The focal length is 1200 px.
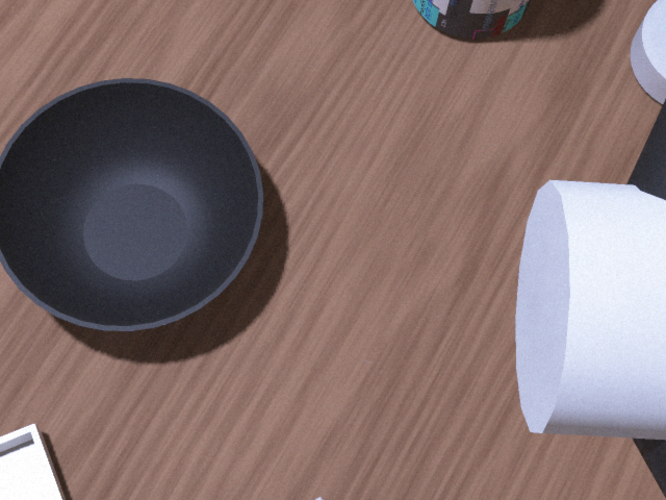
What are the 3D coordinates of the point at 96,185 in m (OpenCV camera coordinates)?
(-0.149, -0.040, 0.755)

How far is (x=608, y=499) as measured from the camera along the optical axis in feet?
2.328

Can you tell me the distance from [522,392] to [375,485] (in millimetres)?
421

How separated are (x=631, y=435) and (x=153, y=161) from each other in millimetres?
528

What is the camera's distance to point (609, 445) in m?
0.721

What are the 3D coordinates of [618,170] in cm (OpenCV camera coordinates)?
(18.7, -5.2, 78.4)

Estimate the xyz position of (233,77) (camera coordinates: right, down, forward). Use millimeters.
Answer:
(-66, -114, 792)

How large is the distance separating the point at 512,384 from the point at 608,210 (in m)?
0.477

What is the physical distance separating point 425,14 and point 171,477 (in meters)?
0.345

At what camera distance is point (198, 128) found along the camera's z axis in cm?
74.0

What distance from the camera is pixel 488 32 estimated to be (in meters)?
0.799

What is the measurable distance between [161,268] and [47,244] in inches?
2.77

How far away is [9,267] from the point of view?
2.238 feet

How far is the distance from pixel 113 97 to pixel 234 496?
9.87 inches

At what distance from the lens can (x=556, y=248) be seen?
270mm

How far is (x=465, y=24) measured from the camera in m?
0.788

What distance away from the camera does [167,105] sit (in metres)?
0.737

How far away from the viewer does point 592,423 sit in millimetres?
267
